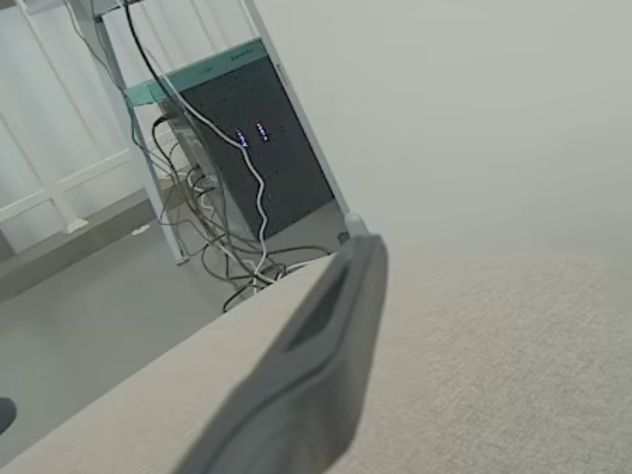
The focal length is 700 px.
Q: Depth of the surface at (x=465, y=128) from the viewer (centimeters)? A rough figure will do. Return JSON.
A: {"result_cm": 88}
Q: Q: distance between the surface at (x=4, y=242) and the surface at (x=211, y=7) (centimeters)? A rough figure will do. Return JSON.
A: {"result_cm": 90}
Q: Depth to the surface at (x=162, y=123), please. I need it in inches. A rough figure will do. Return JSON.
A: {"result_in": 66}
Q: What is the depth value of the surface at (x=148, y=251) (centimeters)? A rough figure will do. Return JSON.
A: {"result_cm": 207}
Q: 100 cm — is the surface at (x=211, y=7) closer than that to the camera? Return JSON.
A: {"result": false}
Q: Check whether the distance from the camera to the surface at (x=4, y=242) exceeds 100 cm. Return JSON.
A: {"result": true}
